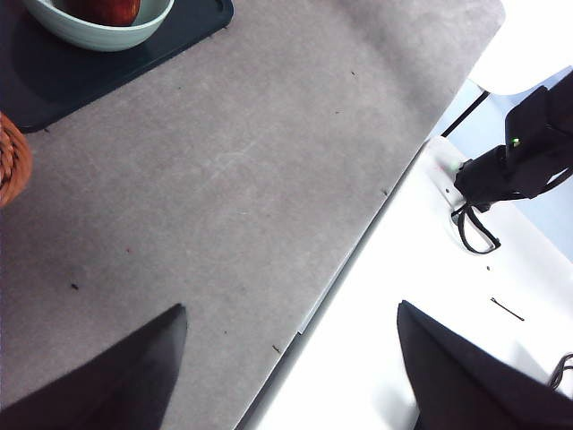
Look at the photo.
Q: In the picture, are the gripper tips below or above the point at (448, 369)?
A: above
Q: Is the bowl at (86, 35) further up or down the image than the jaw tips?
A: up
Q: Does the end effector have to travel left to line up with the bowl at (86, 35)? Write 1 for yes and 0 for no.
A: 1
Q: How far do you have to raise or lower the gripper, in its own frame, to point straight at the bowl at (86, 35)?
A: up by 9.0 centimeters
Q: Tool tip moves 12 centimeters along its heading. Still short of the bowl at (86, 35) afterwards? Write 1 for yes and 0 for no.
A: 1
